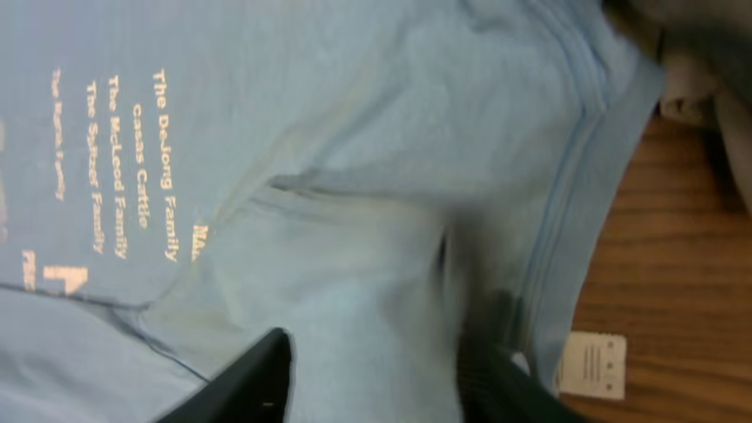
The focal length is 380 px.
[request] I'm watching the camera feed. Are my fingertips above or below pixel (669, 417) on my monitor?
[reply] Above
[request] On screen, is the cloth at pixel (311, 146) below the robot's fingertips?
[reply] No
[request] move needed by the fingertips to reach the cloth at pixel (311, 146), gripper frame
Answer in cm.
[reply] Left 3 centimetres; up 2 centimetres; forward 12 centimetres
